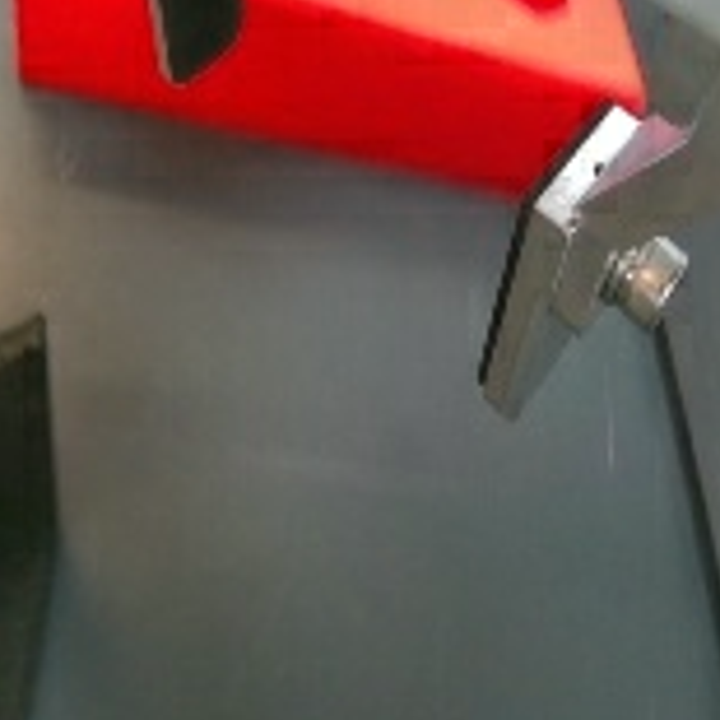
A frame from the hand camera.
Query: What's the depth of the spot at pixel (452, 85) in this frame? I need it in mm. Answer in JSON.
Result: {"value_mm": 267}
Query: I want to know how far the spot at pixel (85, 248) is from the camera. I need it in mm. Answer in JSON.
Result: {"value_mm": 235}
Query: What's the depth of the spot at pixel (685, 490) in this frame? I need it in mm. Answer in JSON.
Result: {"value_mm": 268}
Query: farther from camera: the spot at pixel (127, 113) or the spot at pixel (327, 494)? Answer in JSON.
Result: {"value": "spot at pixel (127, 113)"}
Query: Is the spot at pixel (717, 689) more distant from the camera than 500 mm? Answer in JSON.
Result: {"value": false}
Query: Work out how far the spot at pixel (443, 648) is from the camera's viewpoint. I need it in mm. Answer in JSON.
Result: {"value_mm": 216}
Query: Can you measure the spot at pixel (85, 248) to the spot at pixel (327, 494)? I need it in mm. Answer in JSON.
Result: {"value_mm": 101}
